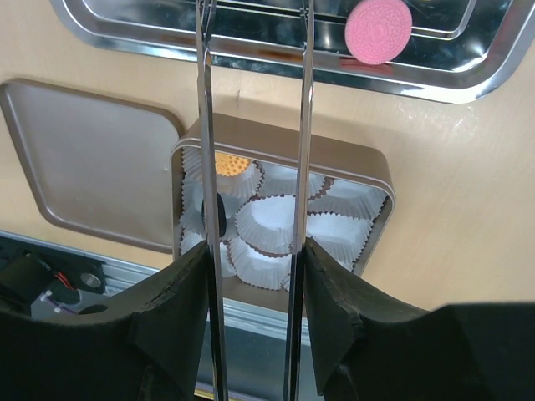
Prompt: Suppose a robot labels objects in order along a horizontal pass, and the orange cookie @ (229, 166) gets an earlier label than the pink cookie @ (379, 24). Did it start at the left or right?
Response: Left.

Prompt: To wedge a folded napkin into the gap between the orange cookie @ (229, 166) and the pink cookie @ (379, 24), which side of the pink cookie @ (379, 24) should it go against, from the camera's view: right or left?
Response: Left.

